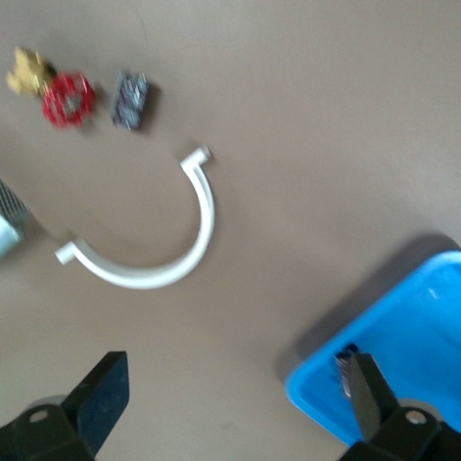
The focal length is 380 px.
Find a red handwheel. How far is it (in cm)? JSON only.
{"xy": [69, 94], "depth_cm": 33.0}
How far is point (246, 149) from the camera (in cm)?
37.5
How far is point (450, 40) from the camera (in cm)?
33.4
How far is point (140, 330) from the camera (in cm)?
45.5
